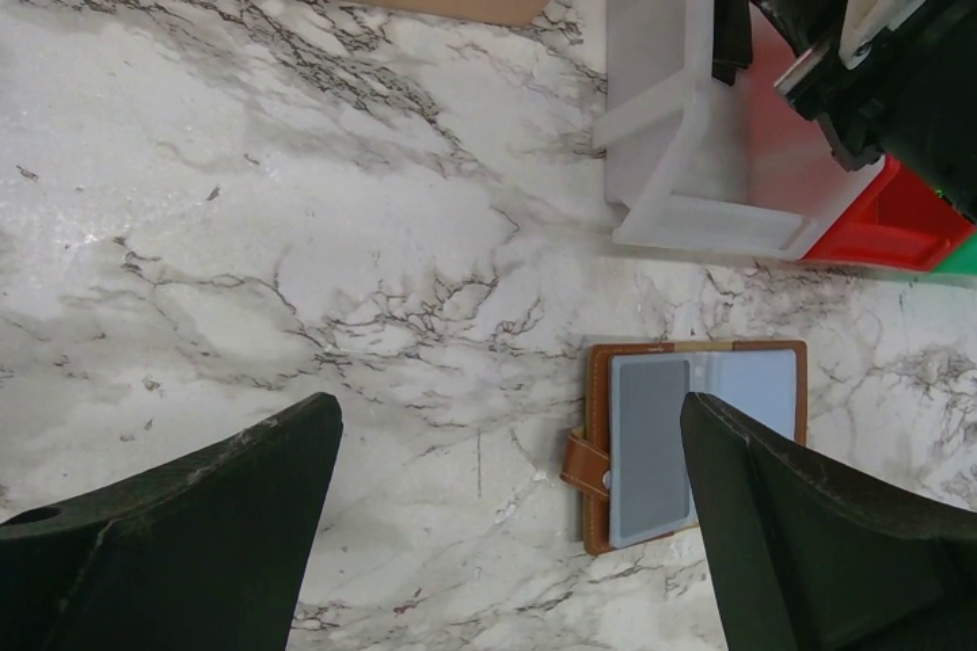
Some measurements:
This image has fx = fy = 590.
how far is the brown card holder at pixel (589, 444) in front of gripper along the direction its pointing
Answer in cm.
5.6 cm.
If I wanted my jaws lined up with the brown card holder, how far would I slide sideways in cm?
Right 3.0 cm.
